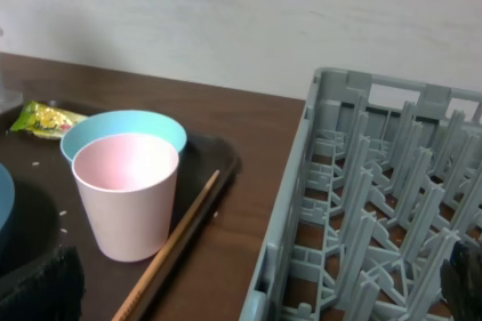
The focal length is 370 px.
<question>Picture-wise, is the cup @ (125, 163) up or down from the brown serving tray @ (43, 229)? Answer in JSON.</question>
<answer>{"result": "up"}</answer>
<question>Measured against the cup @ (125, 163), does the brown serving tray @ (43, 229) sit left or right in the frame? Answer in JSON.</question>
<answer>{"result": "left"}</answer>
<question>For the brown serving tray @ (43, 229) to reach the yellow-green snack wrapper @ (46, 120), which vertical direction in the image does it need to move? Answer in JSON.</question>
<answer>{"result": "up"}</answer>
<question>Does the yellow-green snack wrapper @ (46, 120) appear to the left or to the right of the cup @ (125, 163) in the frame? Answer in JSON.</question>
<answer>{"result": "left"}</answer>
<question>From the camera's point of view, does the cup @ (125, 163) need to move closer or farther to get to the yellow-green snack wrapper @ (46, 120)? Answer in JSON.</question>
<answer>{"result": "farther"}</answer>
